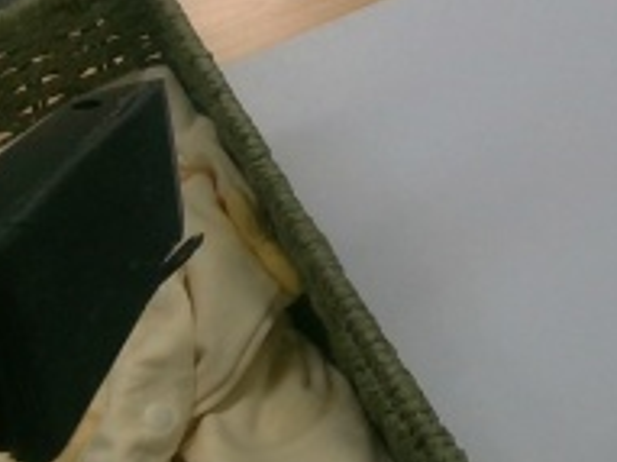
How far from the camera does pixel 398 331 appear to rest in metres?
0.301

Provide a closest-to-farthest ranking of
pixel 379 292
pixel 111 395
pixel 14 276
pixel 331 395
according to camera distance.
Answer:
pixel 14 276 < pixel 111 395 < pixel 331 395 < pixel 379 292

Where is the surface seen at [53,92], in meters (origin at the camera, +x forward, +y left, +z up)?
(0.295, 0.098, 0.055)

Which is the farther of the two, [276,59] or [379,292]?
[276,59]

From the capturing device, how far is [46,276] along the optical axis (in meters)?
0.072

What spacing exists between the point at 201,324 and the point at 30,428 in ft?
0.570

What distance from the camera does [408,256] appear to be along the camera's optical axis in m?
0.320

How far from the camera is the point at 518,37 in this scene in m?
0.384

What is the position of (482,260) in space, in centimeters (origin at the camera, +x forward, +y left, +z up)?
(31.4, -8.0, -1.4)

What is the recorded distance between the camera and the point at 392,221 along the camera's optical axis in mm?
330

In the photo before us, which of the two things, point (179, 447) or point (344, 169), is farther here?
point (344, 169)

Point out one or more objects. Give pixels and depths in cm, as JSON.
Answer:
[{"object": "cloth", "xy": [195, 421], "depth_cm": 25.3}]

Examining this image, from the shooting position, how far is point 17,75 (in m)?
0.282

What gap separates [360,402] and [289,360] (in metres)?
0.032

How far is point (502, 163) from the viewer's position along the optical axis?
13.41 inches

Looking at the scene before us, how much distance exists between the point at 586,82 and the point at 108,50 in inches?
9.44

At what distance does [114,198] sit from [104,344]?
1.6 centimetres

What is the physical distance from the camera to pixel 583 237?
1.026 ft
